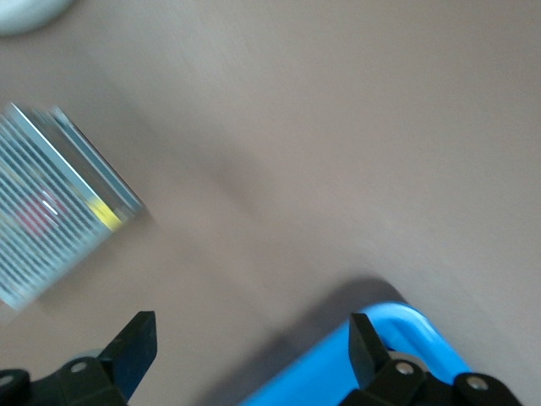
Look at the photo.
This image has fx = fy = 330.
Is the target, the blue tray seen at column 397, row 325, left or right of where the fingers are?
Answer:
right
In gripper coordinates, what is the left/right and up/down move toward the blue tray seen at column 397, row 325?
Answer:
right: 11.4 centimeters and down: 4.6 centimeters
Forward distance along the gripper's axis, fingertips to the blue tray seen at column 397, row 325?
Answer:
10.4 centimeters
